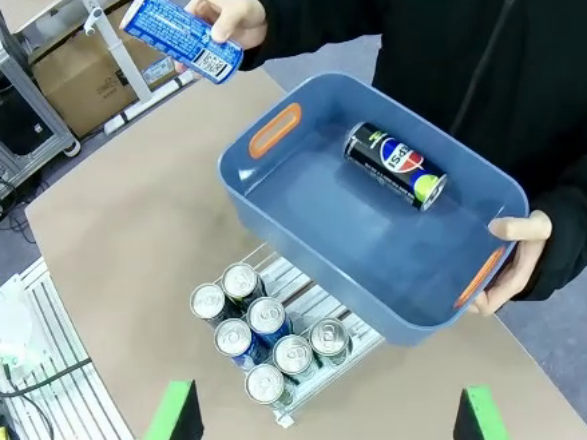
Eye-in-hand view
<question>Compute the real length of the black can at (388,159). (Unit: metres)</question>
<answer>0.123 m</answer>
